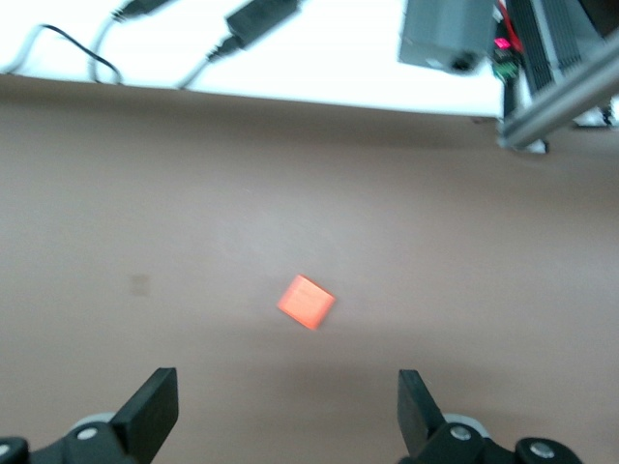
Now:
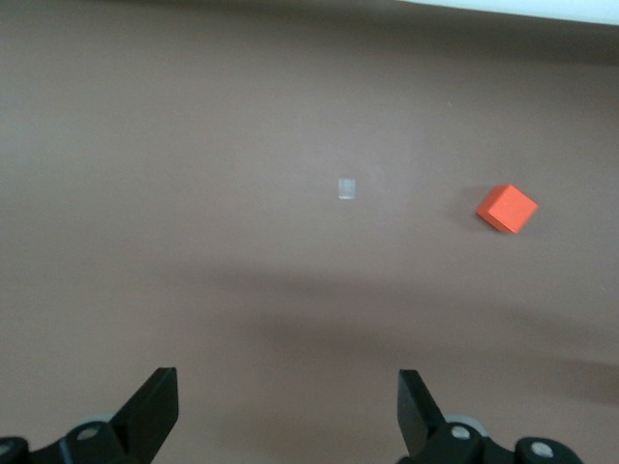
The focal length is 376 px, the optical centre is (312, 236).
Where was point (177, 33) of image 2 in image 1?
out of view
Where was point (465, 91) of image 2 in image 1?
[266, 177]
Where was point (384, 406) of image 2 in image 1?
out of view
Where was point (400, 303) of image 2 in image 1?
[209, 414]
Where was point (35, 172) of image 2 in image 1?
out of view
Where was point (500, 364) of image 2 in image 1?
out of view
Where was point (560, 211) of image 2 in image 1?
[376, 297]
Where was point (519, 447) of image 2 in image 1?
on the gripper
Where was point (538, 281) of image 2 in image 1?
[360, 378]
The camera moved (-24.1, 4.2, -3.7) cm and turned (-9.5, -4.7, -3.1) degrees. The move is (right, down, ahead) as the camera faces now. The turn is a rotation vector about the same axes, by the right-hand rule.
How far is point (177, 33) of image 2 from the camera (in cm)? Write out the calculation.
Same point in image 1: out of view, so can't triangulate
Depth ≈ 56.6 cm
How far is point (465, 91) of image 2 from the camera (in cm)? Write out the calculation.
Same point in image 1: (266, 177)
Lens distortion: small
Corrected for the turn = (266, 177) rotated by (9.5, 4.7, 3.1) degrees = (301, 110)
Shift in x = 301 - 465 = -164 px
Pixels from centre = 301 - 312 = -11 px
Depth = (focal length · move right - pixels from centre · move ahead) / shift = (376 · (-24.1) - (-11) · (-3.7)) / (-164) = (-9061.6 - 40.7) / (-164) = -9102.3 / (-164) = 55.5 cm
